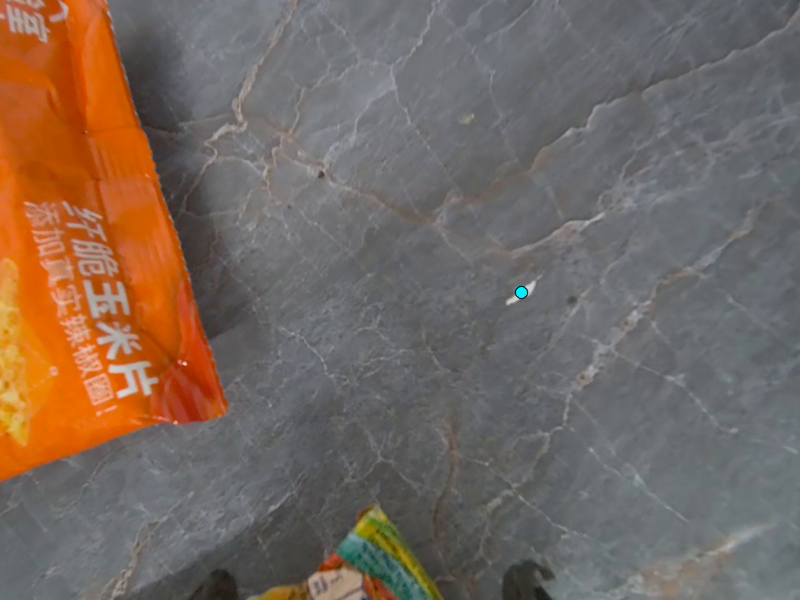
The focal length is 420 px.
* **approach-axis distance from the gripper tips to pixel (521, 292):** 1.7 inches
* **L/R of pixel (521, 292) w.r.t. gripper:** Right
